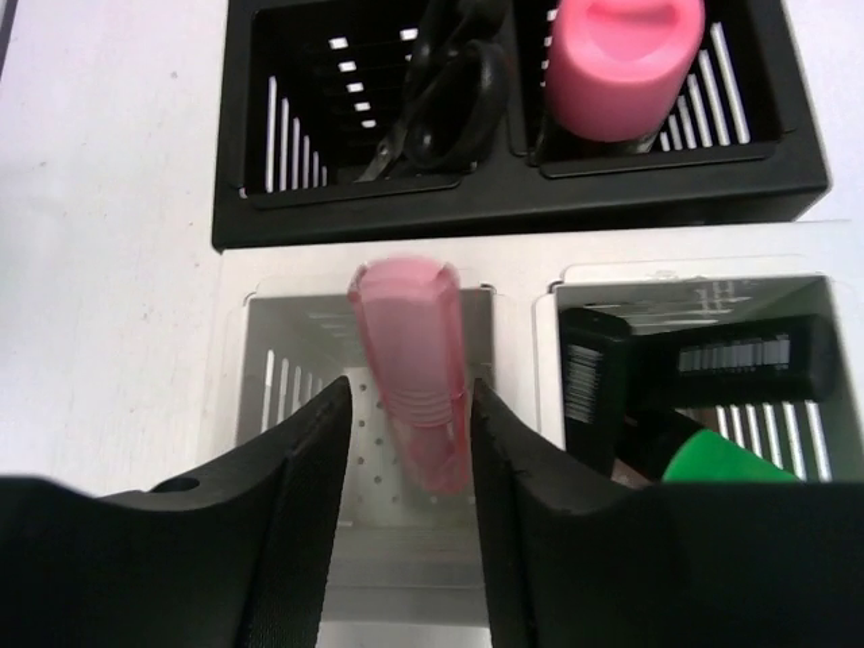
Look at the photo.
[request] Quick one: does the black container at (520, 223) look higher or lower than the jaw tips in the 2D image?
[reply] higher
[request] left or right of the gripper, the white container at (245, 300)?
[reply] left
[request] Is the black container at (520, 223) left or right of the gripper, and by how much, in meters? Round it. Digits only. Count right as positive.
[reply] +0.03
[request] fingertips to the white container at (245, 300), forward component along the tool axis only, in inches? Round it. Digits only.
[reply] 1
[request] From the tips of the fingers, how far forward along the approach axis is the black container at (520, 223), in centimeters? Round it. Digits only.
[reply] 5
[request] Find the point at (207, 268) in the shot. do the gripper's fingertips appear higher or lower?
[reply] lower
